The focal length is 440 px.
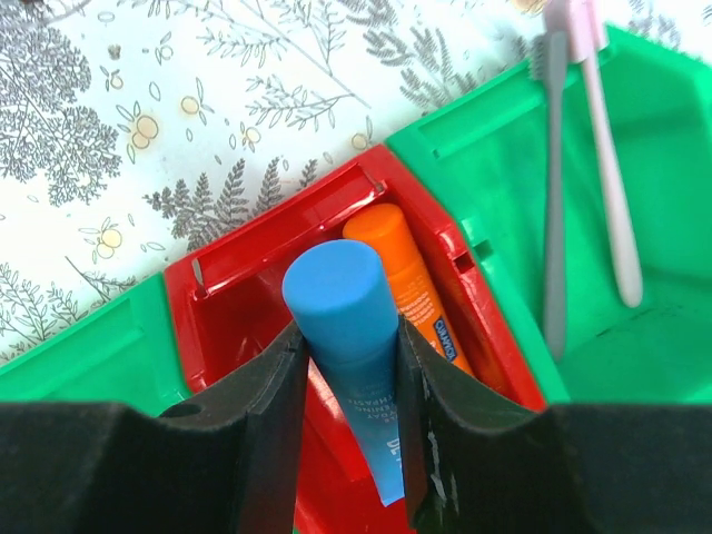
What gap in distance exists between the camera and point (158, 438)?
0.043 metres

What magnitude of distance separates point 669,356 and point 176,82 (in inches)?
11.35

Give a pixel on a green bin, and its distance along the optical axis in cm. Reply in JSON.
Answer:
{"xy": [656, 223], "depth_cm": 22.8}

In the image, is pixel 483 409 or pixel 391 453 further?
pixel 391 453

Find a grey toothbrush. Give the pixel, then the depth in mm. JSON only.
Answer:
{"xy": [553, 200], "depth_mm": 219}

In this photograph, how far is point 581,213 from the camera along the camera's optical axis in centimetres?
25.5

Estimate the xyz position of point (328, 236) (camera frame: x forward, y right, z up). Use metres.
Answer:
(0.199, -0.013, 0.016)

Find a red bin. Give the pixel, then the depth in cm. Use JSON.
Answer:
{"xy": [223, 289], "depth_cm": 19.2}

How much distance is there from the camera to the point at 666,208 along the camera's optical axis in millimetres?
217

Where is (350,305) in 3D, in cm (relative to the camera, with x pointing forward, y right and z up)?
(10.9, -0.1, -0.8)

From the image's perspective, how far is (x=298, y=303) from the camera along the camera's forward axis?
11.2 cm

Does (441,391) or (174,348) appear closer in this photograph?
(441,391)

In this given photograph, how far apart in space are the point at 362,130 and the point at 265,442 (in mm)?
191

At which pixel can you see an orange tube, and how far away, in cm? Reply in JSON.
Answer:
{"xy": [406, 278], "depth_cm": 19.4}

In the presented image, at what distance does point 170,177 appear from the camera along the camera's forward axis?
22.4cm

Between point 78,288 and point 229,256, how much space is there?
96 mm

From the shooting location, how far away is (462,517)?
6.5 centimetres

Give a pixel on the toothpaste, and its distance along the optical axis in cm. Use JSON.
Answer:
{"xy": [339, 295], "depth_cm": 11.0}

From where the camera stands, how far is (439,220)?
17.1 centimetres

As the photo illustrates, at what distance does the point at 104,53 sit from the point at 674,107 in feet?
0.858

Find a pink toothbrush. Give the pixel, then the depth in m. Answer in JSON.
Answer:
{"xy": [606, 167], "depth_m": 0.220}

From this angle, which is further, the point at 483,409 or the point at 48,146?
the point at 48,146

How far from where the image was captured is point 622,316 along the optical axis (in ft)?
0.881
